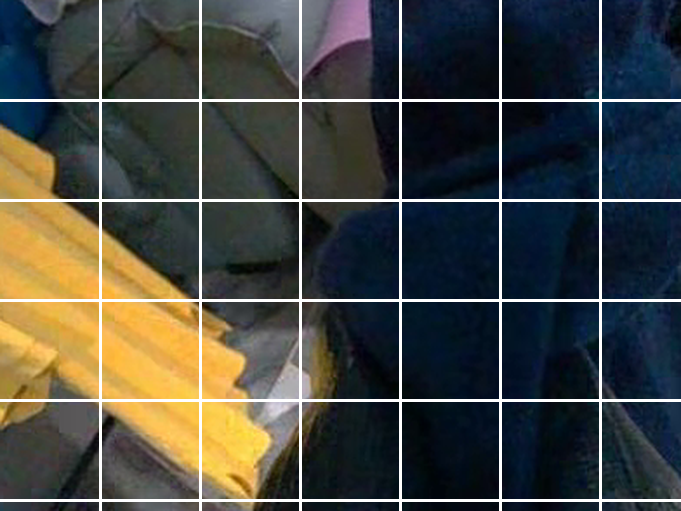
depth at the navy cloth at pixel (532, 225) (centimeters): 6.6
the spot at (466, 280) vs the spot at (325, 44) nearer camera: spot at (466, 280)
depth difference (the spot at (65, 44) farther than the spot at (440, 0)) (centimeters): 97.4
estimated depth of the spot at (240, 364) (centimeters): 100.3
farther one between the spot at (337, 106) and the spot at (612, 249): spot at (337, 106)
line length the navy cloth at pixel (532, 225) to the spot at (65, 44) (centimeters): 110.9
